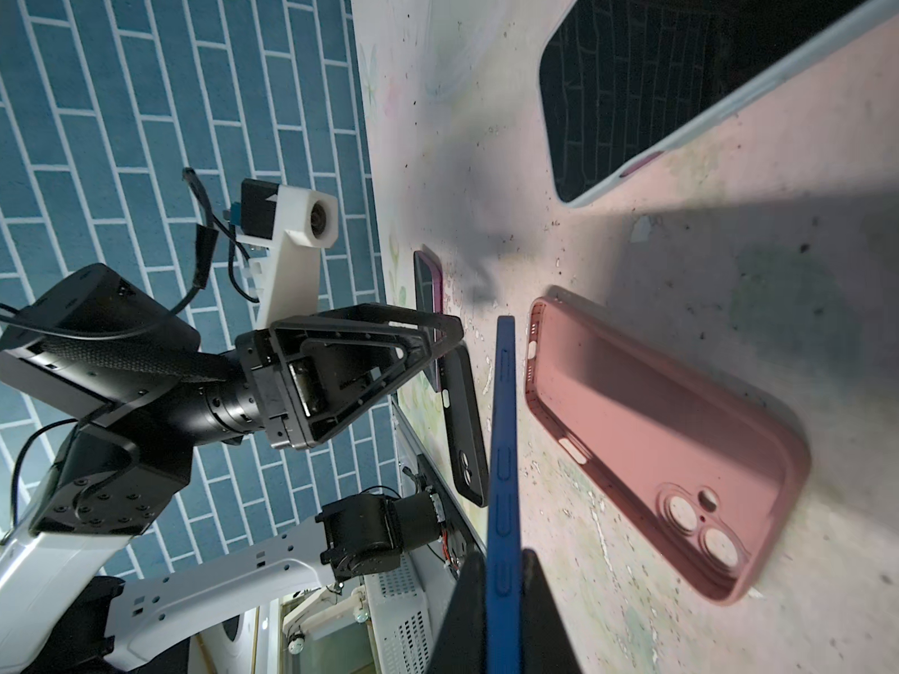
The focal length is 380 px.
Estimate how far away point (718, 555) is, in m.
0.15
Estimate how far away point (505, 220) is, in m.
0.26
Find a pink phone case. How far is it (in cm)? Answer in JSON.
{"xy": [702, 469], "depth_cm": 15.1}
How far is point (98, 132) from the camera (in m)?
0.50
